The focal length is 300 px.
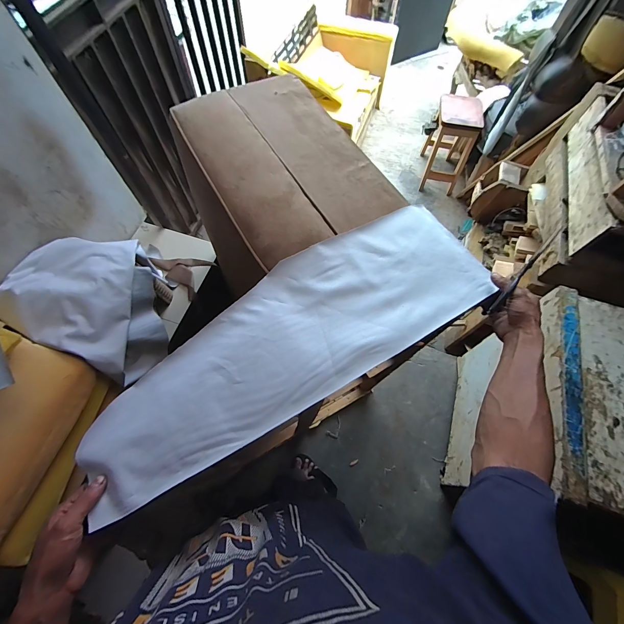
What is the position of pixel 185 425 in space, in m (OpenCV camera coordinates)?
(-0.189, 0.168, 0.446)

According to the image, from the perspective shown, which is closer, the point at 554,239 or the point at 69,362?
the point at 69,362

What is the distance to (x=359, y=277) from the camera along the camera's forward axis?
0.573 metres

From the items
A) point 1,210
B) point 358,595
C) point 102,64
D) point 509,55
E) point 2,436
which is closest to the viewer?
point 358,595

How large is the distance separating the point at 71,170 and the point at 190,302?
549mm

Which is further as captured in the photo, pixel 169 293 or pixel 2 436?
pixel 169 293

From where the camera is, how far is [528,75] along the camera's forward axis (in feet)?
4.791

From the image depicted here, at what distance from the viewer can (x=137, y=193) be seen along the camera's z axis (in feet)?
4.004

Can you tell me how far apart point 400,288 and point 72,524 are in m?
0.588

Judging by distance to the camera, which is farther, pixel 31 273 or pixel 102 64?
pixel 102 64

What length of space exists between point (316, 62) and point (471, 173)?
131.3cm

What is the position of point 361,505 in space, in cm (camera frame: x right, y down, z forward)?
(20.3, 79.9, 123.6)

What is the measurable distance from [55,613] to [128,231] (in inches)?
48.44

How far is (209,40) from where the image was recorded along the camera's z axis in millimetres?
1471

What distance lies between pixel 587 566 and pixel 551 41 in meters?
2.016

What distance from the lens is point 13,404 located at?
732 millimetres

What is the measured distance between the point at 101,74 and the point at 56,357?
971mm

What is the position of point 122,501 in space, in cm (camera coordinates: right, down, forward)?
(-25.1, 25.1, 39.8)

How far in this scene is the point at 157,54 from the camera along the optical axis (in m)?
1.228

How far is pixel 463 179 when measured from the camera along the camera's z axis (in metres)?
2.096

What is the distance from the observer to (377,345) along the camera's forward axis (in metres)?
0.513

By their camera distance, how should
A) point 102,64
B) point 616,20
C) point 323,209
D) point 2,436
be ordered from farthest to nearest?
1. point 616,20
2. point 102,64
3. point 2,436
4. point 323,209

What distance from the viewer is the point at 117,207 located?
1163mm
